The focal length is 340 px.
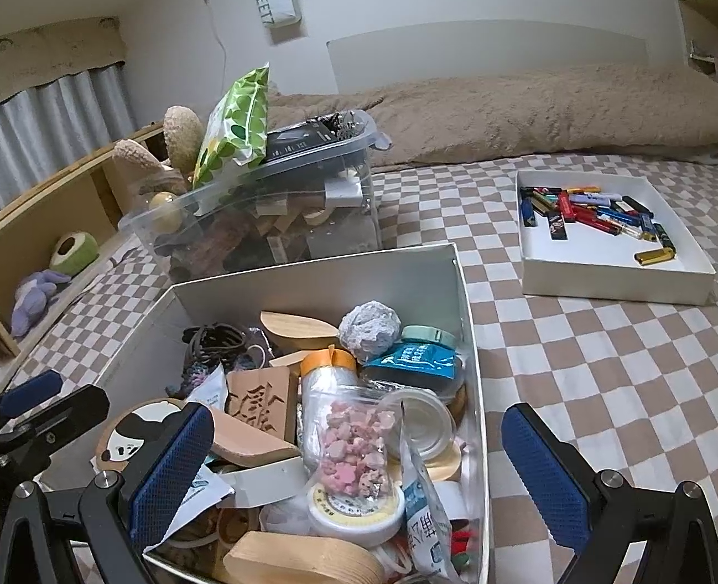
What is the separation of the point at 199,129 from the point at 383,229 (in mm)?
338

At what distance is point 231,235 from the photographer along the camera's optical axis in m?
0.426

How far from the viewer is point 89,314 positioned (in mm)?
569

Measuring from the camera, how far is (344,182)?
1.356 feet

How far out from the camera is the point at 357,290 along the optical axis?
0.311m

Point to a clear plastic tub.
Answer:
(269, 214)

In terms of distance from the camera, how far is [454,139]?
0.750m

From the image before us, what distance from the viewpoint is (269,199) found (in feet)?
1.313

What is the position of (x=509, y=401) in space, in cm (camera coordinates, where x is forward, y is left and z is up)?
(26.2, -12.9, -9.2)

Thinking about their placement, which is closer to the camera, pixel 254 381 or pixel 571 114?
pixel 254 381

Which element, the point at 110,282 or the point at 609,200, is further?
the point at 110,282

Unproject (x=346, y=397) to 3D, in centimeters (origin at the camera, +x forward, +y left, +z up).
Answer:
(20.2, 0.8, -6.4)

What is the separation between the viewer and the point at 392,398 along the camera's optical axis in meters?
0.201

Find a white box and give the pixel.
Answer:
[473, 363]

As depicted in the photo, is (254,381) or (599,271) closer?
(254,381)

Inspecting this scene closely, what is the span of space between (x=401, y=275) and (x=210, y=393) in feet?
0.624

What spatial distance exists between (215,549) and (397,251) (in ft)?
0.912

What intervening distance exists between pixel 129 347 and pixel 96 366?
26.7cm

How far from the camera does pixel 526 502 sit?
18.6 centimetres
